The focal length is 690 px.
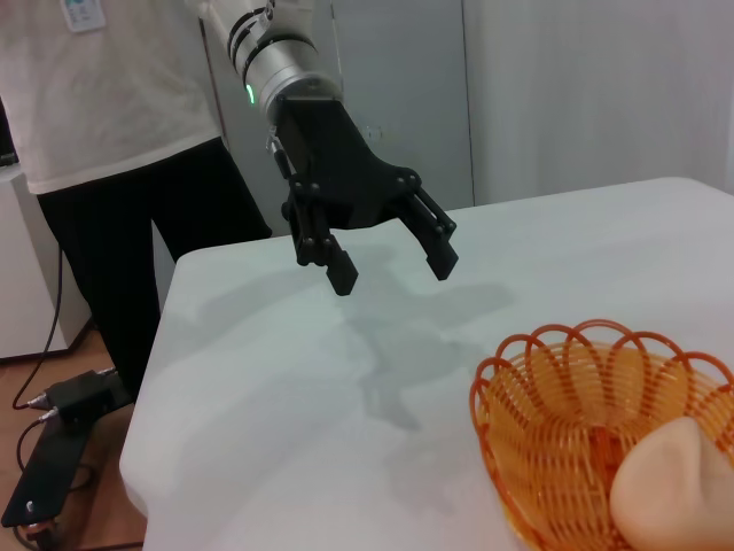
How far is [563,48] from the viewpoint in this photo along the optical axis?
1.42m

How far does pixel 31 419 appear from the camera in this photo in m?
1.77

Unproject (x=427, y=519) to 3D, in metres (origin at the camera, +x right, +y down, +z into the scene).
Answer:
(0.027, 0.123, 0.356)

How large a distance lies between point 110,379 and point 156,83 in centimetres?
81.9

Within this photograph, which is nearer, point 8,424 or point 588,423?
point 588,423

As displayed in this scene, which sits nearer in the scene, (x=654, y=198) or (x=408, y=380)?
(x=408, y=380)

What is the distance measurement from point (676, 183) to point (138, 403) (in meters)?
0.65

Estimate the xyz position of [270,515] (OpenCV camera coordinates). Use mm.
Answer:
(-55, 125, 368)

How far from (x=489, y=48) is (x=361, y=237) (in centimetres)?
124.2

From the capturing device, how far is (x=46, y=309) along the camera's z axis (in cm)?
206.1

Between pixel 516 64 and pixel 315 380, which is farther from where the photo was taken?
pixel 516 64

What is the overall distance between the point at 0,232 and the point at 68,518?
37.24 inches

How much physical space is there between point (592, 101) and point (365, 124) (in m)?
0.87

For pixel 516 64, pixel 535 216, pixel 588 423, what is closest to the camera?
pixel 588 423

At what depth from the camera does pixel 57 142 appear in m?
1.19

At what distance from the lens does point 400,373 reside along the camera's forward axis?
487mm

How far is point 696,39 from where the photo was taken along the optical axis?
40.30 inches

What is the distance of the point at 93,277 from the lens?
135.1 cm

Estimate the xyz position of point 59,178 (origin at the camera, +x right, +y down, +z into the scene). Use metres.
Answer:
(-0.549, -0.173, 1.220)

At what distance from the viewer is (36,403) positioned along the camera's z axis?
5.630ft

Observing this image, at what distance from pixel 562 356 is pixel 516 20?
1.40 m

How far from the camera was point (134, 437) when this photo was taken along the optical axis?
44.2 cm

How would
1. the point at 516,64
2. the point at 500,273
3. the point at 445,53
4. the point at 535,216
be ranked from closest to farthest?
1. the point at 500,273
2. the point at 535,216
3. the point at 516,64
4. the point at 445,53
